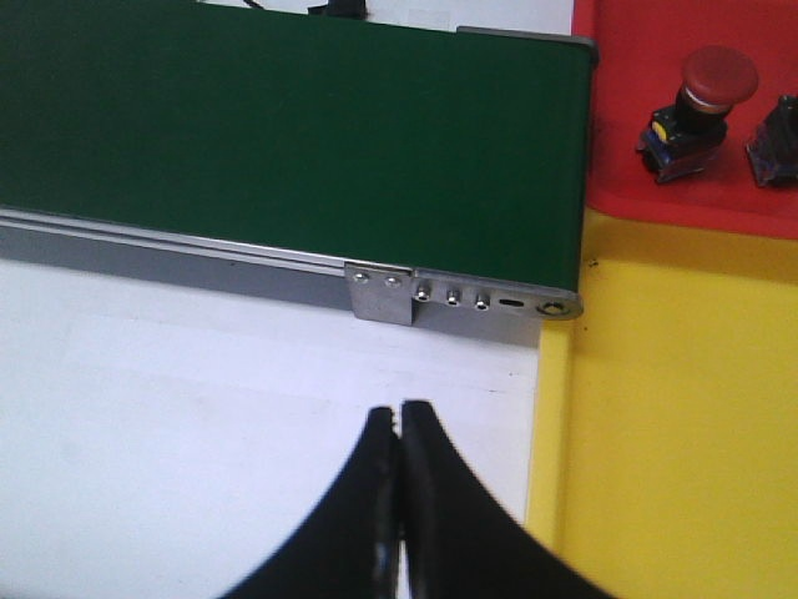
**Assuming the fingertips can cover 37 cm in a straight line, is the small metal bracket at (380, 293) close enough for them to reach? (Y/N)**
Y

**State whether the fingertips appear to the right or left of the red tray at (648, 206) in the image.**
left

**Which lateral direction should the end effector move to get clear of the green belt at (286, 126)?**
right

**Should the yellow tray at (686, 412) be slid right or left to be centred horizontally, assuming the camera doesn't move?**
left

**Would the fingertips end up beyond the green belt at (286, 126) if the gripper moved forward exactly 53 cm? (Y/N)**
Y

